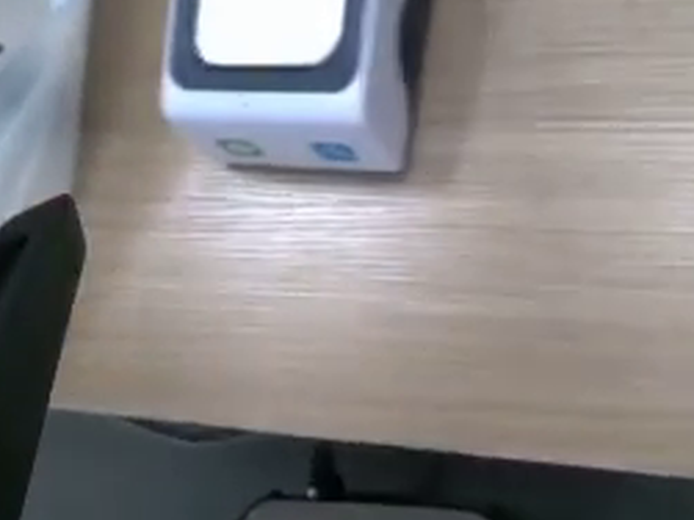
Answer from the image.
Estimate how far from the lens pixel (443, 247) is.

about 14.7 inches

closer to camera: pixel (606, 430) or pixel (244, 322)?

pixel (606, 430)

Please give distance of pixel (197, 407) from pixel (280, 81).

about 5.7 inches

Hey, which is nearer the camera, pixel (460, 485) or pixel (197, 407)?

pixel (197, 407)

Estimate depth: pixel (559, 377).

about 13.6 inches

